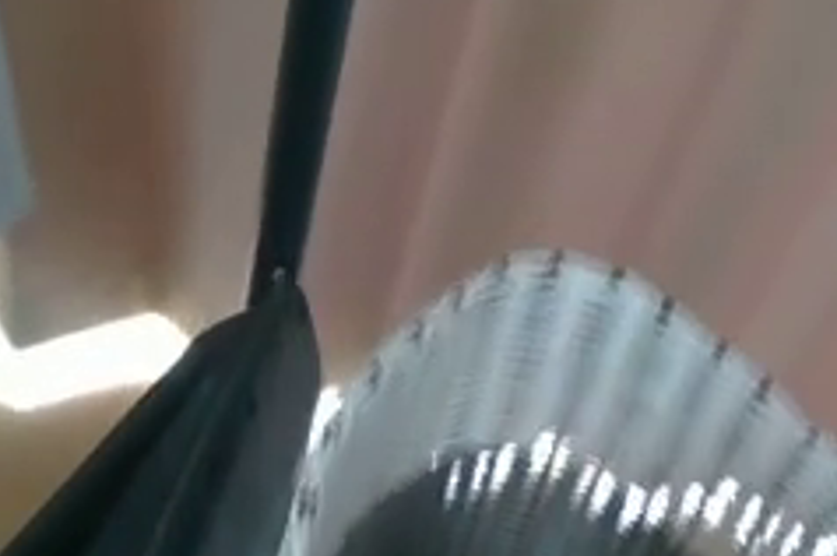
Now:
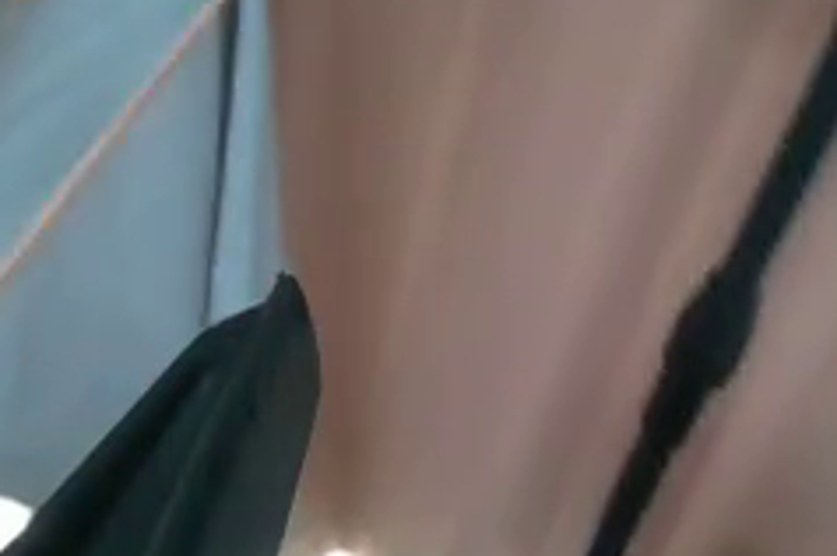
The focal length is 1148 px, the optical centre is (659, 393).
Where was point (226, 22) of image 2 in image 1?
out of view
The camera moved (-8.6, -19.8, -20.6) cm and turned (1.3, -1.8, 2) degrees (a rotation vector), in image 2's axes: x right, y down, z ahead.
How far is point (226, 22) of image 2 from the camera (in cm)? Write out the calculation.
In image 1: out of view, so can't triangulate
Depth ≈ 52.6 cm
